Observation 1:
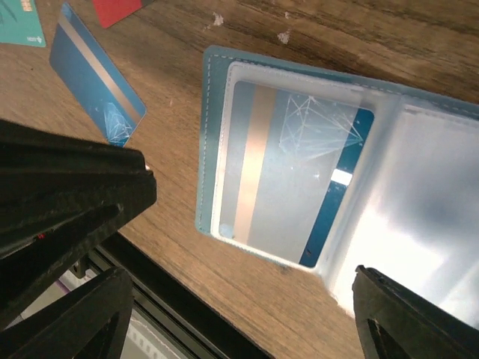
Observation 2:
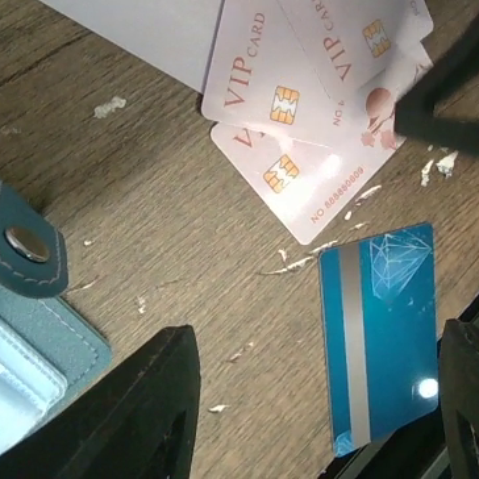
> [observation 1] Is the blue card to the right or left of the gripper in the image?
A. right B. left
B
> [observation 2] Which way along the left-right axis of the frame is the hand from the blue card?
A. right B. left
B
